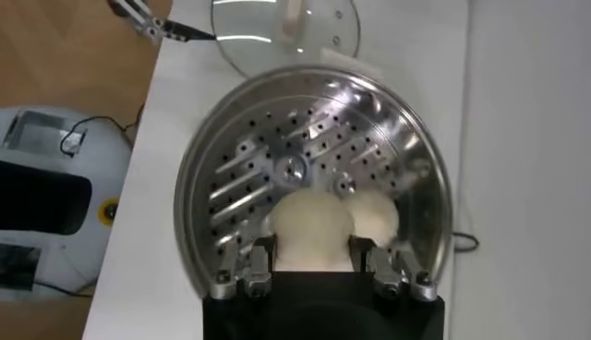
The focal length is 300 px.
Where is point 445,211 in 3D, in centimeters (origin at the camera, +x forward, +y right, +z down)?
(32.4, 15.8, 4.3)

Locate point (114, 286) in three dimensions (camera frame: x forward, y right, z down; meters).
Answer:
(0.441, -0.272, 0.170)

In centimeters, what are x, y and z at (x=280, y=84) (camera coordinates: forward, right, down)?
(34.2, -2.1, -9.8)

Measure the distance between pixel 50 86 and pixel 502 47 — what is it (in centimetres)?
146.7

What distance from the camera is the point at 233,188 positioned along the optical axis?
1.171ft

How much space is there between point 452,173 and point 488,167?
7.4 centimetres

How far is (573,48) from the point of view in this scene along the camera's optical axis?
0.611m

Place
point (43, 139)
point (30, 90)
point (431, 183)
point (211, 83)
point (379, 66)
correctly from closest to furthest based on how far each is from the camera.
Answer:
point (431, 183), point (211, 83), point (379, 66), point (43, 139), point (30, 90)

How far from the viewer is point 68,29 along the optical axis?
3.854 feet

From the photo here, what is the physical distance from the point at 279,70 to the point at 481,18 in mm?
543

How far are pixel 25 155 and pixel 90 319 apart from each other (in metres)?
0.708

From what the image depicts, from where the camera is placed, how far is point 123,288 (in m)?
0.442

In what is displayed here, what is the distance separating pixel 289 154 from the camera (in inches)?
14.75

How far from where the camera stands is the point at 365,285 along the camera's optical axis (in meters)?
0.152

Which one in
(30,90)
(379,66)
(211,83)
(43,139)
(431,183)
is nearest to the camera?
(431,183)

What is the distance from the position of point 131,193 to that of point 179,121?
5.37 inches

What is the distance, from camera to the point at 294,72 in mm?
325

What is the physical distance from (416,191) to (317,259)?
0.189 meters

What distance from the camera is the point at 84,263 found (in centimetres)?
88.1

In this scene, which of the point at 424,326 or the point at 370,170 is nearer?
the point at 424,326

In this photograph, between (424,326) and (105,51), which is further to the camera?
(105,51)

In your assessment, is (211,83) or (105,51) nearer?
(211,83)

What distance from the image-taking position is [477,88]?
1.991 ft
